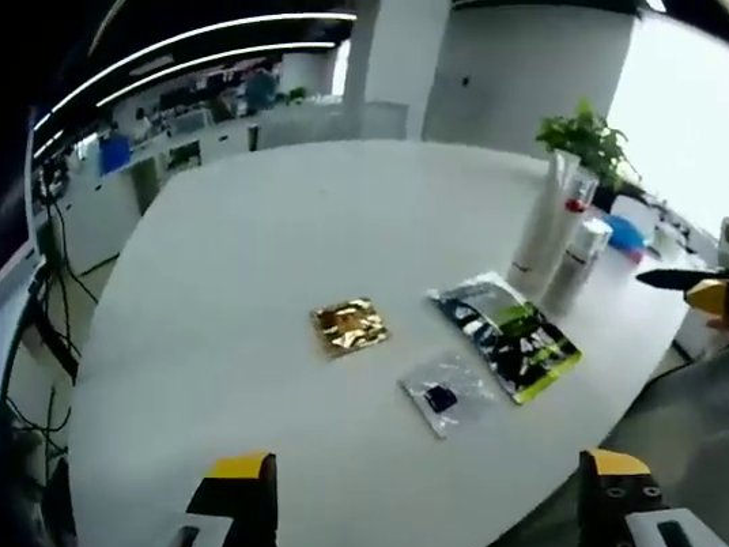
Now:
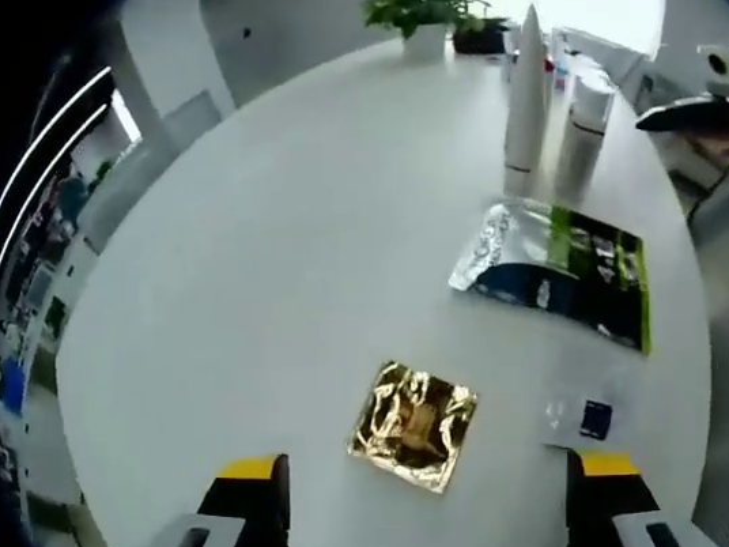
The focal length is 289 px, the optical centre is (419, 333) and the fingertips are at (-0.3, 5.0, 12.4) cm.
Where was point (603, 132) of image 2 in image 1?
[586, 263]
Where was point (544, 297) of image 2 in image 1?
[471, 328]
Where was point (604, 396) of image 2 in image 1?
[458, 392]
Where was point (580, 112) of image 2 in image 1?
[573, 242]
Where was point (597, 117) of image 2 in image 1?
[584, 249]
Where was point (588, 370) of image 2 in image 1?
[461, 374]
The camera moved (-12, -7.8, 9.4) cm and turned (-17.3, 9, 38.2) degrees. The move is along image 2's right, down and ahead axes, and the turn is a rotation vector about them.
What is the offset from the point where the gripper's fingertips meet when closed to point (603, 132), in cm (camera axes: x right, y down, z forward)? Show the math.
In image 1: (586, 263)
Lens distortion: too large to triangulate
Depth by eye ≈ 15.5 cm
Right of the camera ≈ 15.0 cm
Down from the camera ≈ -16.3 cm
Offset = (right, down, depth) − fingertips = (15.0, -16.3, 15.5) − (-0.3, 5.0, 12.4) = (15.3, -21.3, 3.1) cm
Between the fingers? no
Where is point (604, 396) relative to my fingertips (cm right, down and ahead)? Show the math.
In image 1: (458, 392)
Lens distortion: too large to triangulate
Depth by eye ≈ 15.5 cm
Right of the camera ≈ 12.0 cm
Down from the camera ≈ 4.1 cm
Offset = (right, down, depth) − fingertips = (12.0, 4.1, 15.5) − (-0.3, 5.0, 12.4) = (12.3, -0.9, 3.1) cm
Between the fingers? no
